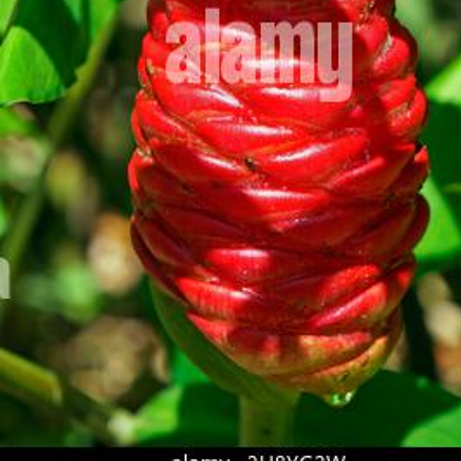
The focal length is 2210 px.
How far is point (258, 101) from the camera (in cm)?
40.3
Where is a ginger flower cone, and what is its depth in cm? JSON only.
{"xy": [280, 149], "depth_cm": 40.3}
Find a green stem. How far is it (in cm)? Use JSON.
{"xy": [266, 423], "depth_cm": 46.4}
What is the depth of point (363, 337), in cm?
42.2
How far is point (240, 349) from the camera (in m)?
0.42
